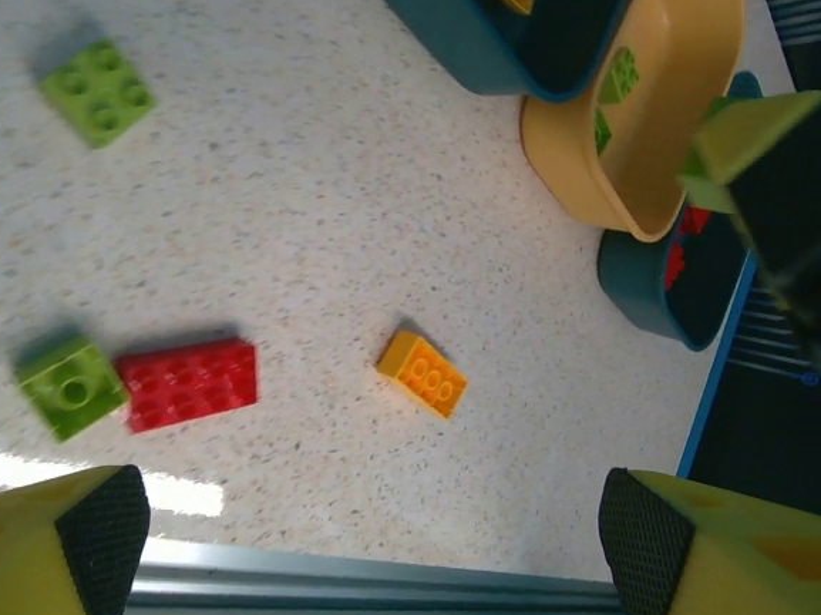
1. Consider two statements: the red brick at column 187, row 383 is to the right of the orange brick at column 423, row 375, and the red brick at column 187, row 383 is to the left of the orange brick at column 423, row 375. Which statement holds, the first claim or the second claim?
the second claim
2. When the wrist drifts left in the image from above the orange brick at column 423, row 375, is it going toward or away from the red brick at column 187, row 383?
toward
